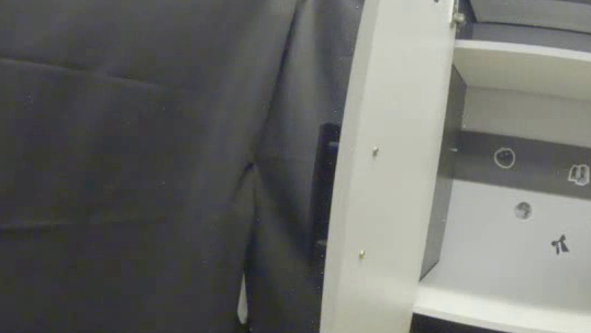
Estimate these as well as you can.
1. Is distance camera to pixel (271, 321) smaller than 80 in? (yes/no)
yes
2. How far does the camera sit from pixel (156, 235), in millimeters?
892 mm
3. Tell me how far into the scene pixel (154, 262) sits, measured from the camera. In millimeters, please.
884 mm
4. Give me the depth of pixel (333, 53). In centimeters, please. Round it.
114 cm
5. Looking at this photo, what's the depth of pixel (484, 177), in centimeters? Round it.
67 cm
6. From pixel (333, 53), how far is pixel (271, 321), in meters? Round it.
1.06 m
